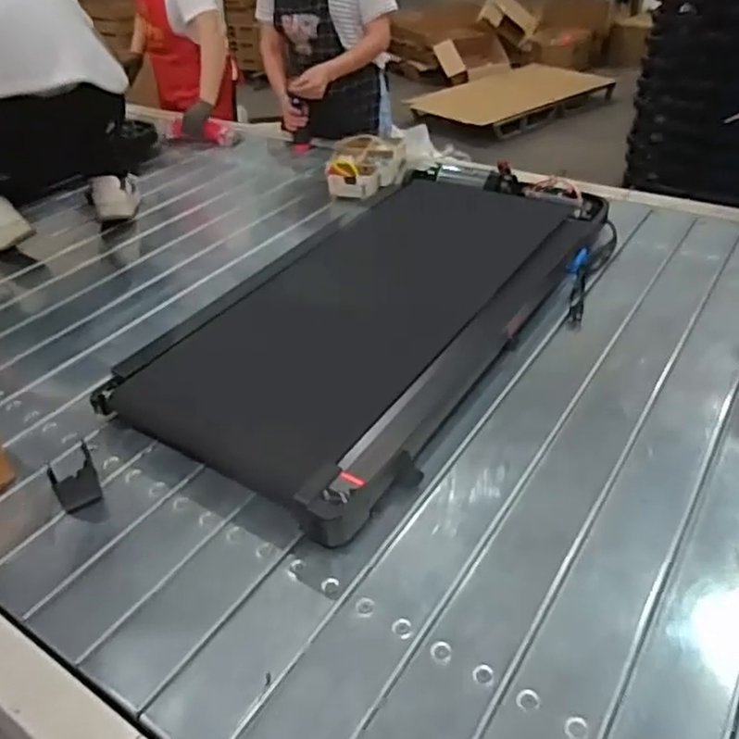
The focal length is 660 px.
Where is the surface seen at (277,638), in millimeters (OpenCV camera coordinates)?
(-103, 300, 741)

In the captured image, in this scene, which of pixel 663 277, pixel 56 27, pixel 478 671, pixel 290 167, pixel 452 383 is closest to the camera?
pixel 478 671

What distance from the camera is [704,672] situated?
0.695m

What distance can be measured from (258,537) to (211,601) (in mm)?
110

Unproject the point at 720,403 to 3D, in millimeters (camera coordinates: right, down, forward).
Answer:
(552, 53, 1044)

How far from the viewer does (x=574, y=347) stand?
1195 millimetres

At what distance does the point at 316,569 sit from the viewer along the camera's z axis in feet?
2.704

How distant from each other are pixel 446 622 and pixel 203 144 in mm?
1941

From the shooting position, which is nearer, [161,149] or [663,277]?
[663,277]

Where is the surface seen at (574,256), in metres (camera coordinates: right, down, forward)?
(0.431, -0.236, 1.394)

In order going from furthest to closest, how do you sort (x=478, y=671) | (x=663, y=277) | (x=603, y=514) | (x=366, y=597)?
(x=663, y=277), (x=603, y=514), (x=366, y=597), (x=478, y=671)

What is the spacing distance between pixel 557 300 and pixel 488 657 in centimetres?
77.2

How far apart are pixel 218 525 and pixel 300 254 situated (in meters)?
0.598

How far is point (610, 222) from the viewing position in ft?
5.001

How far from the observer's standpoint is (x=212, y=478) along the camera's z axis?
96.4cm

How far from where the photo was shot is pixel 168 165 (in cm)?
209.1

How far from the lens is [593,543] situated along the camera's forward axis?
0.832 metres

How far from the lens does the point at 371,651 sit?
724 mm

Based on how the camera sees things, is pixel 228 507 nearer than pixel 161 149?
Yes

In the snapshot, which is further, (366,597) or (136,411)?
(136,411)

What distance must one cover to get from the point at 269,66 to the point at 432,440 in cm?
178.9

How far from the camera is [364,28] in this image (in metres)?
2.109

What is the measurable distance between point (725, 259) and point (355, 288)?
818mm
